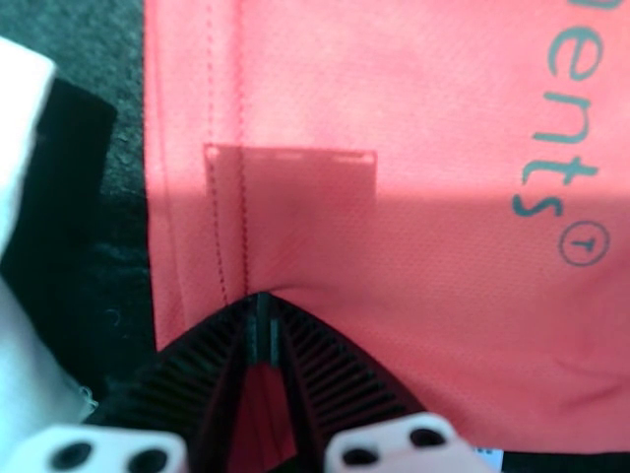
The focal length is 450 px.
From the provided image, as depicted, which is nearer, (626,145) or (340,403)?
(340,403)

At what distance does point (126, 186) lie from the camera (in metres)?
0.121

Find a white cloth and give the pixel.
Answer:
[21, 147]

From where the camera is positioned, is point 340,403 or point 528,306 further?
point 528,306

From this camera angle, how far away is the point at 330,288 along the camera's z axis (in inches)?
5.06

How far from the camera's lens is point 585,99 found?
0.118m

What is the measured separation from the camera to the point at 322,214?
0.122 metres

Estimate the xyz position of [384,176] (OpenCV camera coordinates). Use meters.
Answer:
(0.022, -0.014, 0.120)

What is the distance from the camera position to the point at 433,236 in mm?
124

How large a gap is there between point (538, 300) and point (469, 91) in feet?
0.212

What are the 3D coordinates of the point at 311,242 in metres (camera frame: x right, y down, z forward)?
(0.002, 0.004, 0.124)

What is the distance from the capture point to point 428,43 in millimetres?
113

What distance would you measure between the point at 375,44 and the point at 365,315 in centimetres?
7.4

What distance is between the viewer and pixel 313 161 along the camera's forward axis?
0.385ft

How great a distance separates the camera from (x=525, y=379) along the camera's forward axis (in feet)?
0.456

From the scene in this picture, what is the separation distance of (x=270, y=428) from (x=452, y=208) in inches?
3.24

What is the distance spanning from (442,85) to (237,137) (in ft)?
0.178
